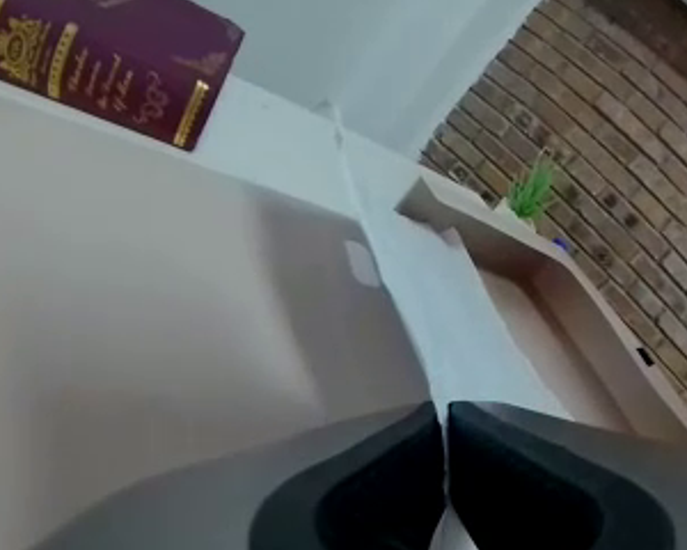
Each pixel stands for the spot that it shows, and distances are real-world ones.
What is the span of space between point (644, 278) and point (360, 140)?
32.07 inches

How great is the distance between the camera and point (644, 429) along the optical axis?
20.2 cm

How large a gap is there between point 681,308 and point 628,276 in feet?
0.577

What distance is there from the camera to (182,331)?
0.129 m

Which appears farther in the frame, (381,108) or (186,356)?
(381,108)

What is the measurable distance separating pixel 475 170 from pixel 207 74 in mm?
840

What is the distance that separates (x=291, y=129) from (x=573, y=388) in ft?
1.069

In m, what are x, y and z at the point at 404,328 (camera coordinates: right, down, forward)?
(0.034, 0.031, 0.196)

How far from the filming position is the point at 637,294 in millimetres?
686

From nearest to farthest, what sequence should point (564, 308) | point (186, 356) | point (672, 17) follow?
1. point (186, 356)
2. point (564, 308)
3. point (672, 17)

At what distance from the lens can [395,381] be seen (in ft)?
0.541

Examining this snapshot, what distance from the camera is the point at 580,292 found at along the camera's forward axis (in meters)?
0.266

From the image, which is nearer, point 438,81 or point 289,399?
point 289,399

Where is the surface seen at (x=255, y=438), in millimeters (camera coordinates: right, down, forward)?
(-31, 55, 116)

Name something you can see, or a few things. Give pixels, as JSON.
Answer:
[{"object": "paper", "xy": [431, 319]}]

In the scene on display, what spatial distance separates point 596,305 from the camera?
0.251 m

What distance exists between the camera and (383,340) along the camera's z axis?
18.0 centimetres

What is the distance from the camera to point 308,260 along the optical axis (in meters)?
0.193
